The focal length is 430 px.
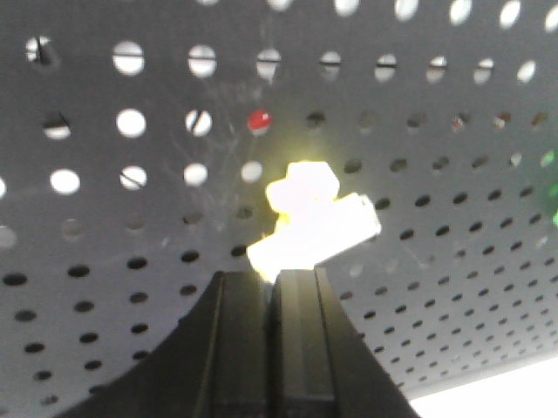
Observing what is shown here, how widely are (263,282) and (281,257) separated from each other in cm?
2.8

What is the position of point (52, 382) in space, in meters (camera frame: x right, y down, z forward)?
(-0.078, 0.070, 0.157)

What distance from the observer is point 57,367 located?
0.503 ft

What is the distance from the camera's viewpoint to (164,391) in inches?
2.59

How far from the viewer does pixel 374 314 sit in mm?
199

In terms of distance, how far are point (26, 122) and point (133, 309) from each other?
0.246 ft

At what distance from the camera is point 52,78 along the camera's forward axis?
0.098m

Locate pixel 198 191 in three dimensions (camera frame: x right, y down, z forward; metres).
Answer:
(-0.021, 0.000, 0.128)

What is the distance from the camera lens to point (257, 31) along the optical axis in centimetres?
10.6

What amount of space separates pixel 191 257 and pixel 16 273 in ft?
0.168

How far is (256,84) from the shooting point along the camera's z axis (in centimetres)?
11.4

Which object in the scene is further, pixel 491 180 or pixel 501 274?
pixel 501 274

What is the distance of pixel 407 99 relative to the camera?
5.19 inches

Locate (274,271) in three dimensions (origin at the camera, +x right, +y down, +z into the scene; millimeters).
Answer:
(2, 25, 133)

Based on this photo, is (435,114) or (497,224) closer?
(435,114)

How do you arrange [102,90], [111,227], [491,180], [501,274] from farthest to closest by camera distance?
[501,274] > [491,180] > [111,227] > [102,90]

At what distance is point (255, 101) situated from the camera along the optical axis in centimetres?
11.6

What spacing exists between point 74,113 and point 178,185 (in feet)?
0.111

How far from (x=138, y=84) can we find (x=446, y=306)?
0.186m

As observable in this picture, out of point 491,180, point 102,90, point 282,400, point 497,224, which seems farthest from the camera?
point 497,224

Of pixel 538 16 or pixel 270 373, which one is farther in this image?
pixel 538 16

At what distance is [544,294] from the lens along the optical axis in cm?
24.8

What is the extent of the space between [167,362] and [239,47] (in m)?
0.073
